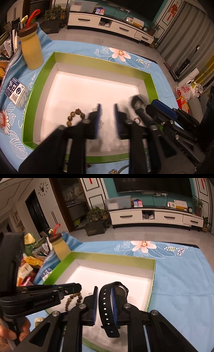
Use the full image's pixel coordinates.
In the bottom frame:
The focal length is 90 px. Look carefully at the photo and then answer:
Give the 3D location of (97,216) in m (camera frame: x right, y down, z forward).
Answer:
(-0.190, -1.020, 1.704)

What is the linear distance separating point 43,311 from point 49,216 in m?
3.010

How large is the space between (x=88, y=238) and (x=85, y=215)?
2.211m

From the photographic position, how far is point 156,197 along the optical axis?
120.5cm

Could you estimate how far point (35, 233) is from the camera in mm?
2640

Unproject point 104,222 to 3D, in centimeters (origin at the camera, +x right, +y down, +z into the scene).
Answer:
(-5.1, -81.3, 160.7)

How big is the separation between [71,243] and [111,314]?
0.438 metres

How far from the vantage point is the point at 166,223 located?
1271mm

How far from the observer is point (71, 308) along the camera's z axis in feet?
0.712

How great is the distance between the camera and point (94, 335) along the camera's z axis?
0.154 meters

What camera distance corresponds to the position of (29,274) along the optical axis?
12.45 inches

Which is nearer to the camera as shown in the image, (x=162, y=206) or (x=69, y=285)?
(x=69, y=285)

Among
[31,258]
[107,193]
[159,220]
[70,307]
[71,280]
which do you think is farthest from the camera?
[107,193]

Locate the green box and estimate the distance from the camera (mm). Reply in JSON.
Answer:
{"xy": [111, 258], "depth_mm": 242}

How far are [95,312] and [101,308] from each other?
0.018 meters

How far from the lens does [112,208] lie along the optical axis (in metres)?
1.429

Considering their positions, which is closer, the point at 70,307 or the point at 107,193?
the point at 70,307

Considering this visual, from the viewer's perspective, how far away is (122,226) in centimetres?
167.3
